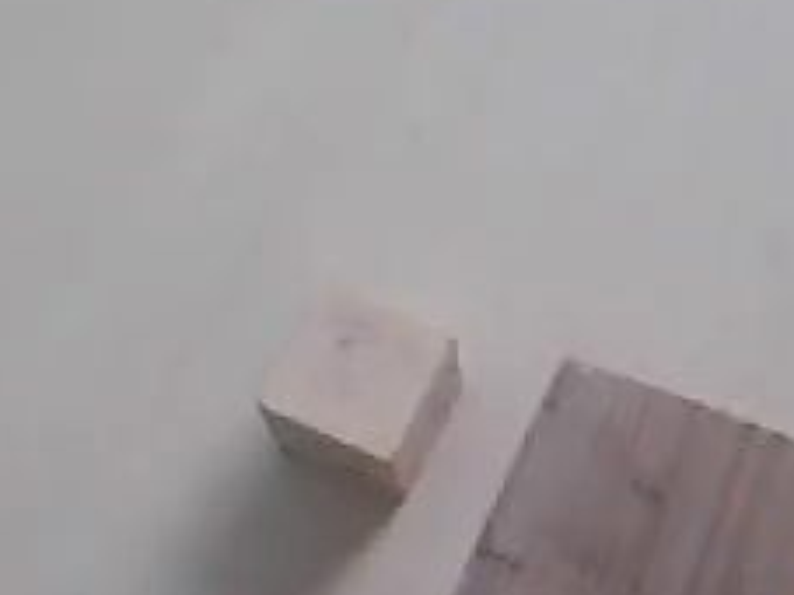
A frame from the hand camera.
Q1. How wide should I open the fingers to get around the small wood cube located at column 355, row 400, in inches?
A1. Best guess: 1.8in.

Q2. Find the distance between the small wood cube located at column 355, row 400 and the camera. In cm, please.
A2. Looks like 44.5cm.

